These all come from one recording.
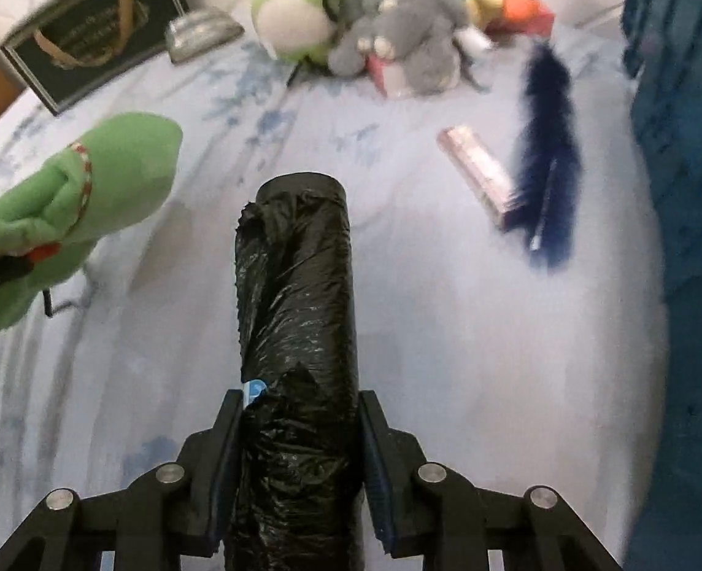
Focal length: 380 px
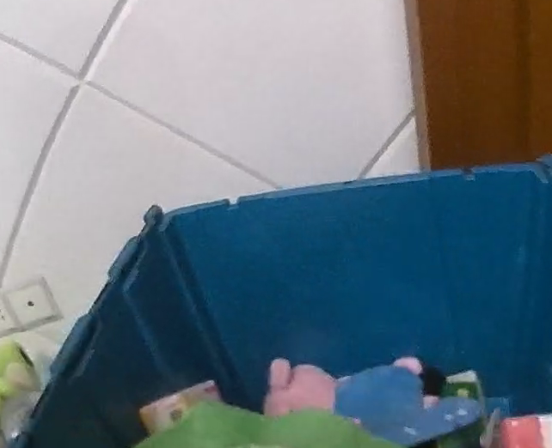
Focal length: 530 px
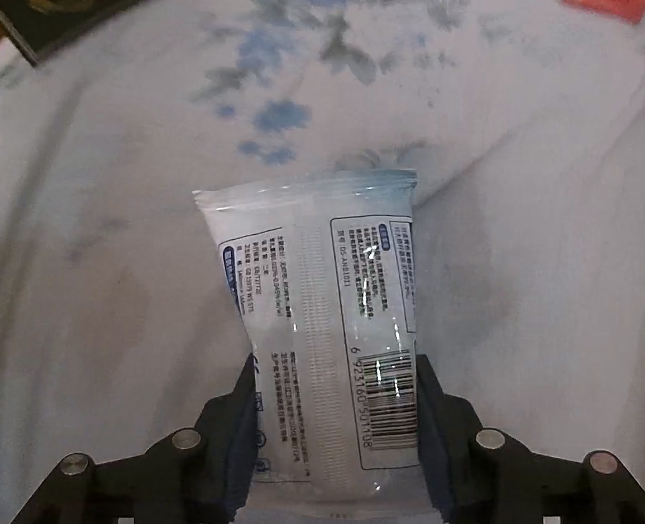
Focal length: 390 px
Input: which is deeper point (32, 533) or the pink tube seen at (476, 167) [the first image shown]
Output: Looks like the pink tube seen at (476, 167).
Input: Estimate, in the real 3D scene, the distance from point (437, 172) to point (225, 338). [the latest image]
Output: Roughly 169 mm.
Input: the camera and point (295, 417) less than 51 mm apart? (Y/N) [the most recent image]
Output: N
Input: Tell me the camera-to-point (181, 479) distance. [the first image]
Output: The camera is 68 mm from point (181, 479).
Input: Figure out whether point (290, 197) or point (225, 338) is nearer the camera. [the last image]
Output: Point (290, 197), I think.
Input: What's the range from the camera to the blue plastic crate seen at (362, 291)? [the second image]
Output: Roughly 546 mm.
